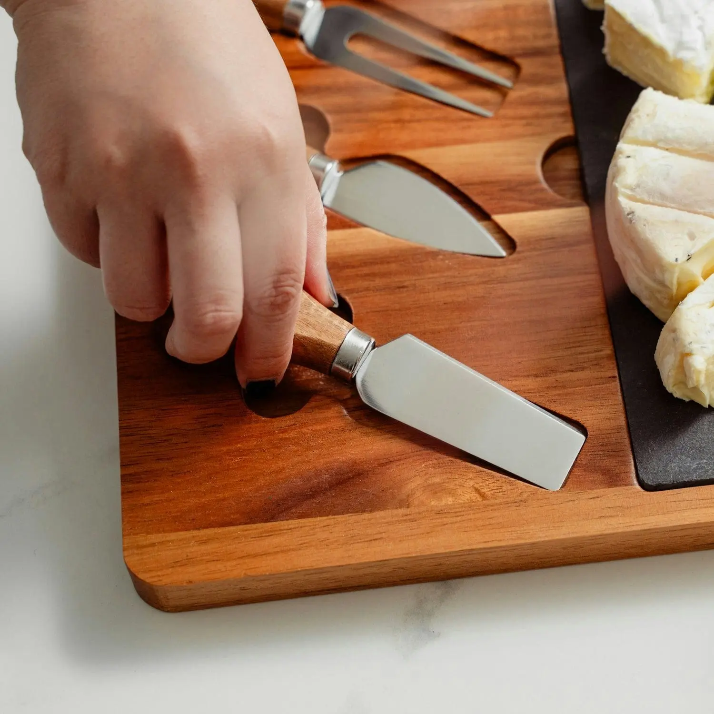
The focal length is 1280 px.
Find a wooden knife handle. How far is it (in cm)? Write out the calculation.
Pixel: (318, 335)
Edges: (312, 297), (318, 371)
Apparent size = √((318 − 312)² + (371 − 297)²) = 74 px
True size ≈ 2.0 cm
Depth = focal length × true size / apparent size = 1280 × 2.0 / 74 = 34.6 cm
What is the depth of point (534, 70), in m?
0.406
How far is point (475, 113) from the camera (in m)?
0.398
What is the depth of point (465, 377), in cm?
34.8
